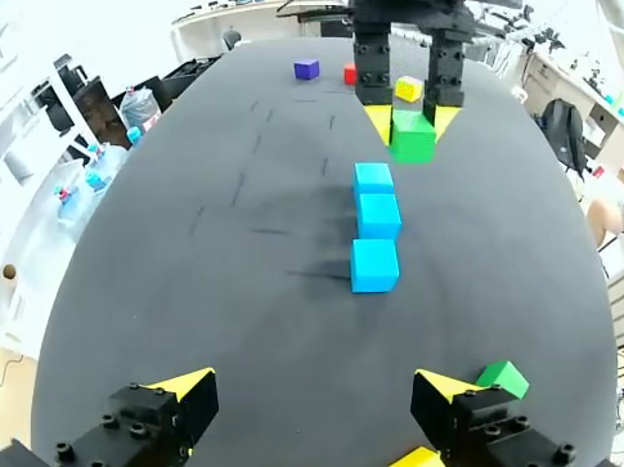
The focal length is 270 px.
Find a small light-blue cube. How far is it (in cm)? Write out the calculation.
Pixel: (373, 261)
Edge pixels: (351, 266), (398, 266)
Apparent span = 398 − 351 = 47 px
Actual span ≈ 3.3 cm
Distance from the camera = focal length × actual span / apparent span = 270 × 3.3 / 47 = 19.0 cm
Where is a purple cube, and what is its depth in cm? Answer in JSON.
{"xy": [308, 68], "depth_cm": 34.7}
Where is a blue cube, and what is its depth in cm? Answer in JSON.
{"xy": [380, 218], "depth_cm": 20.0}
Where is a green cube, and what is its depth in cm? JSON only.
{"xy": [413, 134], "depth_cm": 15.8}
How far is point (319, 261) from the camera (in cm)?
21.9
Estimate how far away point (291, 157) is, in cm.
27.5
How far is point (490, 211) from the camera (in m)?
0.24
